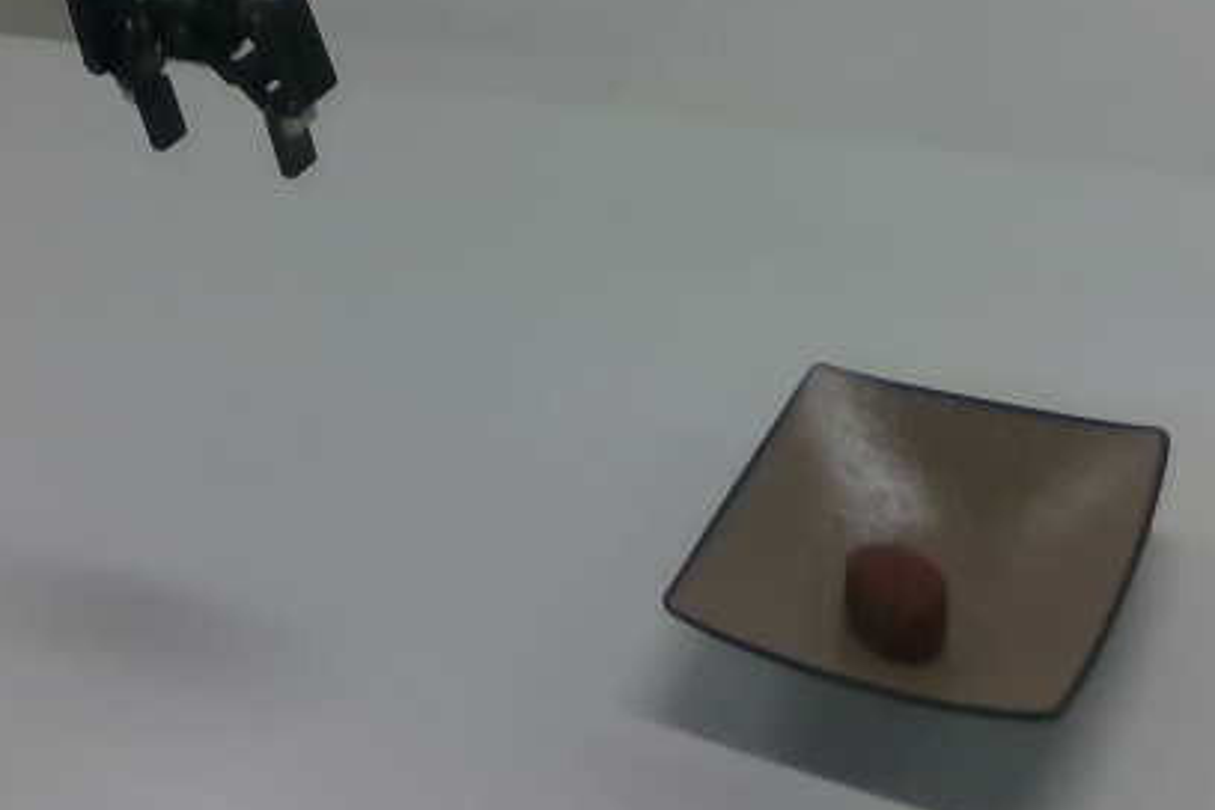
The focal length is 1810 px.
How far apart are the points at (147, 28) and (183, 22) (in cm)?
2.7
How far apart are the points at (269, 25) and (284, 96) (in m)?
0.041
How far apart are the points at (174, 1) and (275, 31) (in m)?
0.063
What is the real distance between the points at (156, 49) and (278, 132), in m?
0.078
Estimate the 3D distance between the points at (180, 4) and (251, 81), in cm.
5.1
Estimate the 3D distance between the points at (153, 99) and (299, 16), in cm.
12.8
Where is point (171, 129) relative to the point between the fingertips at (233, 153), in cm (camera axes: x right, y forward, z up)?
-3.7, 2.0, 1.3
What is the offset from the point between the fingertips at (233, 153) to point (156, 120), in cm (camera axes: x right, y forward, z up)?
-4.3, 1.0, 1.8
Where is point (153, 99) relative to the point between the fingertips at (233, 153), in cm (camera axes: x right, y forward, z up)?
-4.3, 0.5, 2.8
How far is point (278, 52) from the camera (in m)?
0.860
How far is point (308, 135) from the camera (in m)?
0.907
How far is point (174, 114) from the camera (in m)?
0.966
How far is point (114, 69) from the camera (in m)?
0.950
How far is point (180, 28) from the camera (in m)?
0.878
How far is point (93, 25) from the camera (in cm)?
92.9
